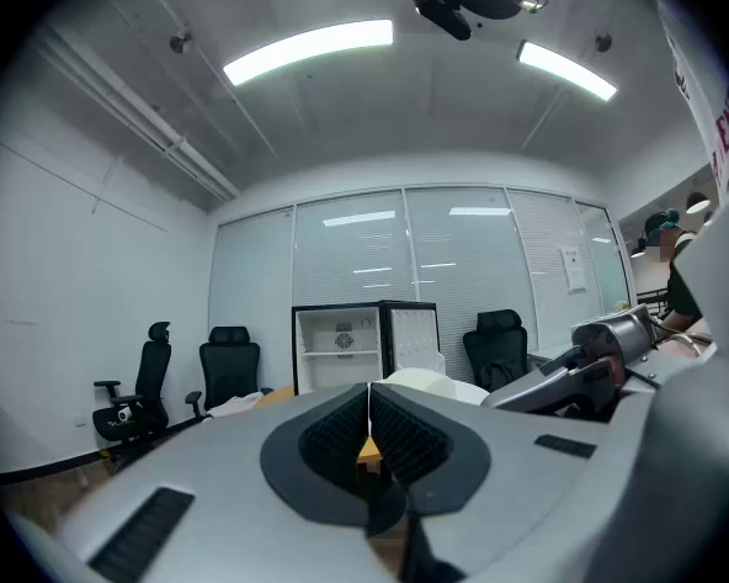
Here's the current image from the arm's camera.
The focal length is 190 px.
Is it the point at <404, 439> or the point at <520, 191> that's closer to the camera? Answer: point at <404, 439>
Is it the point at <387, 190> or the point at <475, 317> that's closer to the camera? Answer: point at <475, 317>
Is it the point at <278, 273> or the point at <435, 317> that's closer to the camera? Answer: point at <435, 317>
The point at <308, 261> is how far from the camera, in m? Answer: 1.60
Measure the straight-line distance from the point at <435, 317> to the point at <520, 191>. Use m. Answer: 1.81
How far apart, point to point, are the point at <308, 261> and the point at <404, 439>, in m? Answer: 1.64
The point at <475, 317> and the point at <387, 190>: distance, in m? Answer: 1.39
